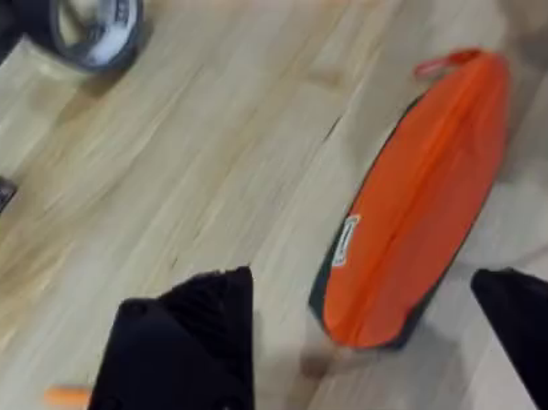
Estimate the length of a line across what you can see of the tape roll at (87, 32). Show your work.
Physical span ≈ 9.1 cm
Opposite edges: (28, 35), (138, 35)
Span in the image = 138 - 28 = 110 px
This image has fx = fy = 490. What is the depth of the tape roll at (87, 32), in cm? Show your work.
Depth = focal length × physical span / span in the image = 490 × 9.1 / 110 = 40.5 cm
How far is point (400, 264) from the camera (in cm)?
29.1
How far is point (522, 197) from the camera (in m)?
0.385
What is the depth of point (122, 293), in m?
0.389
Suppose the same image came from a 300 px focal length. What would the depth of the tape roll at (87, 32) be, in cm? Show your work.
Depth = focal length × physical span / span in the image = 300 × 9.1 / 110 = 24.8 cm
